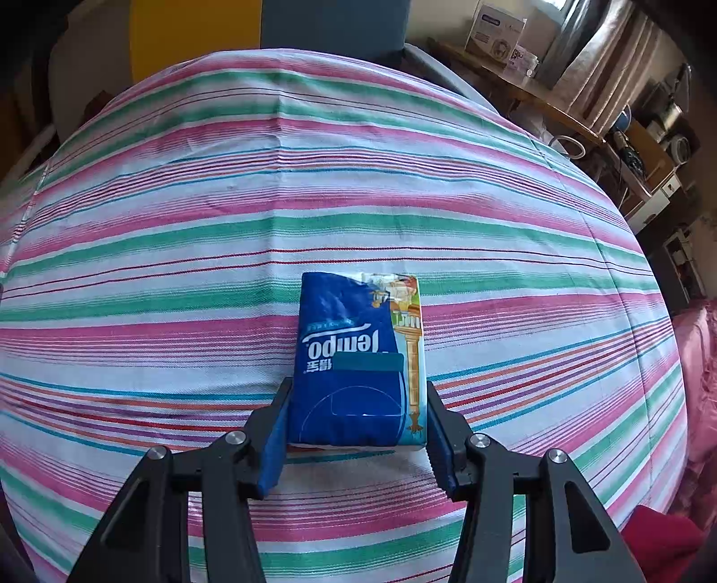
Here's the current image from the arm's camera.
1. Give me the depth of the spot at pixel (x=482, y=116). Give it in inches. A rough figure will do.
Looks like 10in.
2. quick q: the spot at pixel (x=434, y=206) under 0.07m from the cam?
No
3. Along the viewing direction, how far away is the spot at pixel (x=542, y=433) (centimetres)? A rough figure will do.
Its depth is about 12cm.
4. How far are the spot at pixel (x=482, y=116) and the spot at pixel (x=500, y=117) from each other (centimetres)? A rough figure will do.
About 5cm apart.
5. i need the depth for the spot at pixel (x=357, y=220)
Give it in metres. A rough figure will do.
The depth is 0.16m.
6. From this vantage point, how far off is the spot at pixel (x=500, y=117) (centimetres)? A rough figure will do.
About 27cm.
